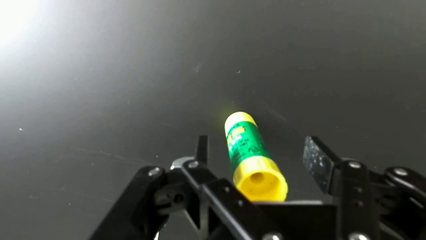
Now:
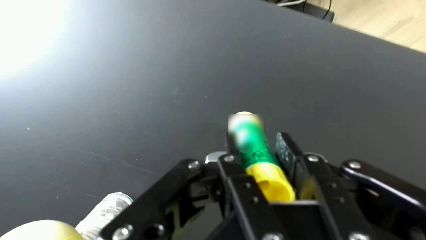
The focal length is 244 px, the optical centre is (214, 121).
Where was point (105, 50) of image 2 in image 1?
[99, 19]
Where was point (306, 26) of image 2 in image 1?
out of view
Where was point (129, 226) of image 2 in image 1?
on the gripper
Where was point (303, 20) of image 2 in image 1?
out of view
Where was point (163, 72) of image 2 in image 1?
[179, 43]
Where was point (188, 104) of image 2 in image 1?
[215, 84]
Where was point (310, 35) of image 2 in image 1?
out of view
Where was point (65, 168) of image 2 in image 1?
[72, 171]
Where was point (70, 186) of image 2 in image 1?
[82, 191]
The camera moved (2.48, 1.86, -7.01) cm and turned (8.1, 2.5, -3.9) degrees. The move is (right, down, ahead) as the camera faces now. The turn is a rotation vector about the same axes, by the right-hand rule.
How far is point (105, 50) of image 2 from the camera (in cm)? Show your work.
Match in image 1: (99, 19)
Lens distortion: small
With the camera's turn undone = (99, 19) rotated by (-8.1, -2.5, 3.9) degrees = (98, 48)
Shift in x = 98 - 105 = -7 px, too small to triangulate
Depth by eye ≈ 29.0 cm
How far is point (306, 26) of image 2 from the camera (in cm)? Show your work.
Match in image 1: out of view, so can't triangulate
Depth by eye ≈ 29.2 cm
